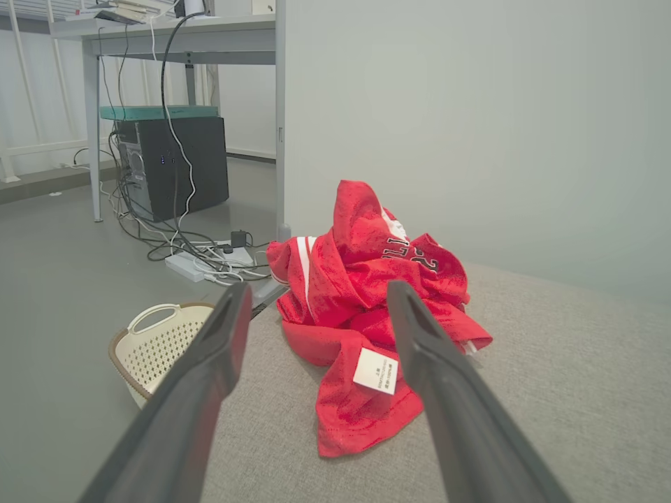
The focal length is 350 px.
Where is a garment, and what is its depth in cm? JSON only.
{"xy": [363, 300], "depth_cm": 30.9}
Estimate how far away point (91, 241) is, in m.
1.46
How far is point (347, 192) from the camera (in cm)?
32.3
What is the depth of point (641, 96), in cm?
57.6
